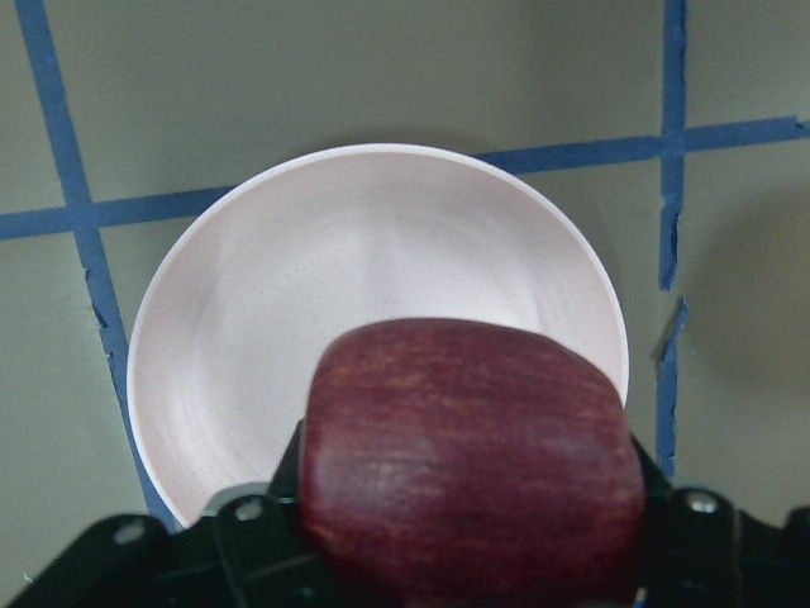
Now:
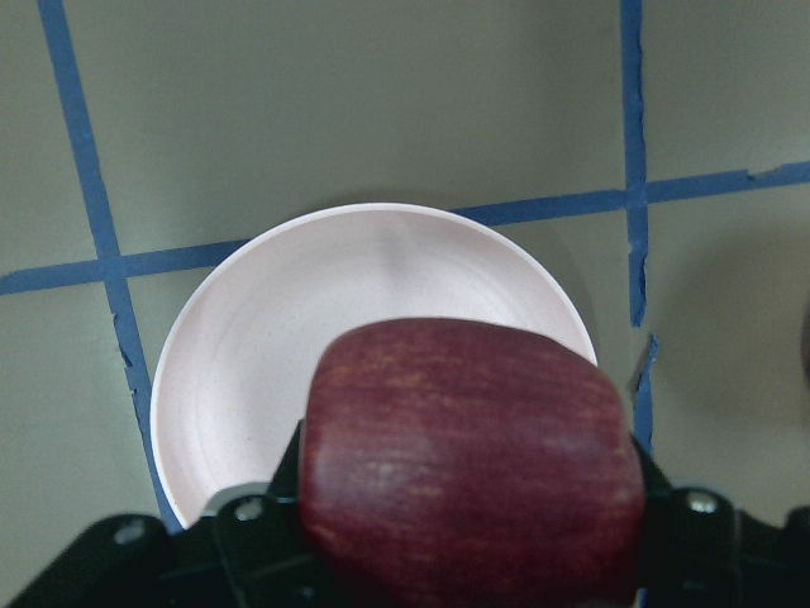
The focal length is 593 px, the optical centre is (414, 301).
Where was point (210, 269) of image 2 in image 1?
[191, 220]
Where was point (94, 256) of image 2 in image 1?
[61, 203]
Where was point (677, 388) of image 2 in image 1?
[706, 357]
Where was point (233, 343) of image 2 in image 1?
[220, 303]
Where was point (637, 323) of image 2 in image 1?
[666, 286]
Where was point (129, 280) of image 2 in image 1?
[102, 230]
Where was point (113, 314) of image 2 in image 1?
[84, 269]
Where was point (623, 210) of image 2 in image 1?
[657, 160]
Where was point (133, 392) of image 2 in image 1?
[109, 355]
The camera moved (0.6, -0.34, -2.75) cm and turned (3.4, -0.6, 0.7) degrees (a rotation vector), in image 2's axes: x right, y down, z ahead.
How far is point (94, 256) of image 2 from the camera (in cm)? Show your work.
Same point in image 1: (61, 203)
Lens distortion: small
Without the rotation = (61, 203) rotated by (-3.4, 0.6, -0.7) degrees = (71, 244)
Parallax in x = 71 − 94 = -23 px
Pixels from centre = 71 − 414 = -343 px
Depth = (focal length × move right − pixels from centre × move ahead) ÷ parallax = (593 × 0.6 − (-343) × (-2.75)) ÷ (-23) = (355.8 − 943.25) ÷ (-23) = -587.45 ÷ (-23) = 25.5 cm
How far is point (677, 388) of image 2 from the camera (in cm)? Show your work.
Same point in image 1: (706, 357)
Lens distortion: small
Without the rotation = (706, 357) rotated by (-3.4, 0.6, -0.7) degrees = (717, 389)
Parallax in x = 717 − 677 = 40 px
Pixels from centre = 717 − 414 = 303 px
Depth = (focal length × move right − pixels from centre × move ahead) ÷ parallax = (593 × 0.6 − 303 × (-2.75)) ÷ 40 = (355.8 − (-833.25)) ÷ 40 = 1189.05 ÷ 40 = 29.7 cm
